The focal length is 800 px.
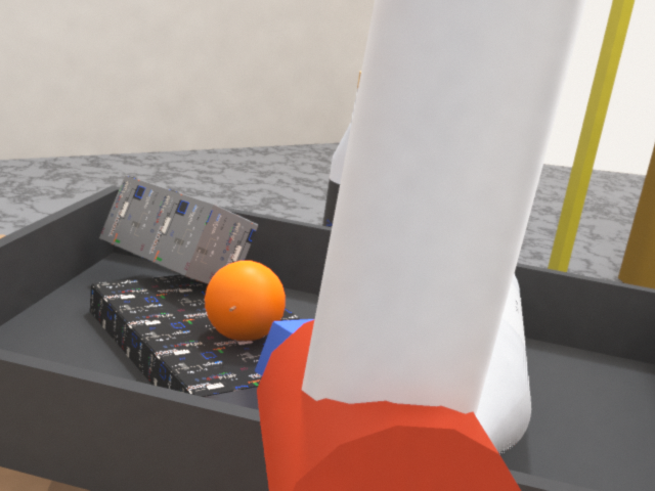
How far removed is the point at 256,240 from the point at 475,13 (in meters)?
0.611

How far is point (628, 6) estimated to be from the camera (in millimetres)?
2268

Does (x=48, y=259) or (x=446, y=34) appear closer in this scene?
(x=446, y=34)

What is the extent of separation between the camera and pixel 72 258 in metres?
0.779

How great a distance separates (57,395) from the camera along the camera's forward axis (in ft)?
1.549

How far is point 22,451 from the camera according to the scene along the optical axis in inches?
19.25

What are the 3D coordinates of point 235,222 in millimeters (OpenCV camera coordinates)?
(-83, -21, 723)

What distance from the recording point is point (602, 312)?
792mm

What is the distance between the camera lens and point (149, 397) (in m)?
0.460

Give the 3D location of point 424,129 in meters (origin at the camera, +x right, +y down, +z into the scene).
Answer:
(0.031, -0.037, 0.257)

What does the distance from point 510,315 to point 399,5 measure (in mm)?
426

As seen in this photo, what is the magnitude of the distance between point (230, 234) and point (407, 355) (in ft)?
1.515

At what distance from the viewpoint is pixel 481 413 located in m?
0.516

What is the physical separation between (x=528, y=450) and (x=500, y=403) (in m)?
0.099

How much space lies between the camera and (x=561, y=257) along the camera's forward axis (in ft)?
8.183

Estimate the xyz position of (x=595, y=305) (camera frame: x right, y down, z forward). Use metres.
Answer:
(0.260, 0.058, 0.791)

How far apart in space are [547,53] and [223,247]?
19.56 inches

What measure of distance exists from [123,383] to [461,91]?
0.985ft

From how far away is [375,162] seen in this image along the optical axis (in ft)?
0.883
